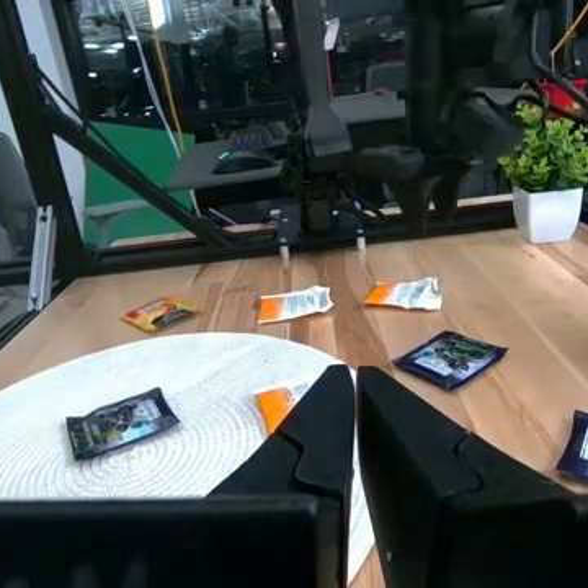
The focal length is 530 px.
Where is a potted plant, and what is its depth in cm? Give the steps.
Pixel: (549, 165)
Endpoints: (523, 236), (562, 118)
Size in the image = sqrt((562 - 523)^2 + (236 - 118)^2) = 124 px
Real size ≈ 14.9 cm
Depth = focal length * real size / size in the image = 530 * 14.9 / 124 = 63.7 cm
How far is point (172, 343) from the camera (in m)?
0.52
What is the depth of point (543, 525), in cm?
3.8
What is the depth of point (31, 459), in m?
0.38
